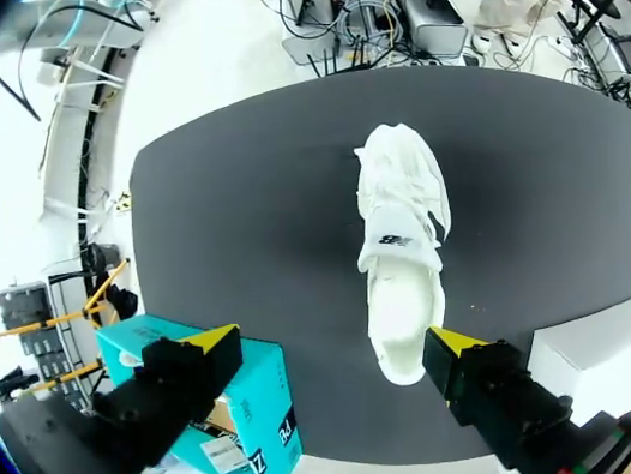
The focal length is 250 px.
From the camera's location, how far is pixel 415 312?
0.783 ft

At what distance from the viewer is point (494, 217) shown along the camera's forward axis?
271mm

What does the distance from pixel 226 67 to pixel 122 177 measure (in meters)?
1.278

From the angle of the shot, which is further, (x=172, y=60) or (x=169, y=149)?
(x=172, y=60)

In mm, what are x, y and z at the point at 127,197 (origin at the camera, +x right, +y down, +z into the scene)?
(-1555, -325, 1642)

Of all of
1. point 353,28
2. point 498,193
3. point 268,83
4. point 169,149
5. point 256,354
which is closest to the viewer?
point 498,193

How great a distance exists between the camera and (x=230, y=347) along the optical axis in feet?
0.335

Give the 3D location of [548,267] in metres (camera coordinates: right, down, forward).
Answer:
(0.332, 0.043, 0.243)

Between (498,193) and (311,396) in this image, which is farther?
(311,396)

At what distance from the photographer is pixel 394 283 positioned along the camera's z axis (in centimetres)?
23.7

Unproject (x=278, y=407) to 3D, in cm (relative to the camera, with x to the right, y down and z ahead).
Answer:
(-6.4, 27.3, 33.7)

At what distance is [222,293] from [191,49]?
206.0 cm

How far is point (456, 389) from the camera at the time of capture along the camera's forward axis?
0.234ft

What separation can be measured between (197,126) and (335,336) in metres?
0.440

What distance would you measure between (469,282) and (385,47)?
41.23 inches

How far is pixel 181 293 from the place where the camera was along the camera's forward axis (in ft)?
1.455

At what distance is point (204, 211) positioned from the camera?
1.340 ft

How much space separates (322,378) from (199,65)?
1.986 meters

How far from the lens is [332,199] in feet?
1.107

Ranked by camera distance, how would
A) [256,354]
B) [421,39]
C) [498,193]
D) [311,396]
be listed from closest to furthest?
[498,193] < [256,354] < [311,396] < [421,39]

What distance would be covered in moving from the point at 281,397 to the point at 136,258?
1.480 feet

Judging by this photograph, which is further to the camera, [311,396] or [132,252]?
[132,252]

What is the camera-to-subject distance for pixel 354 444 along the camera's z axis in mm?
352
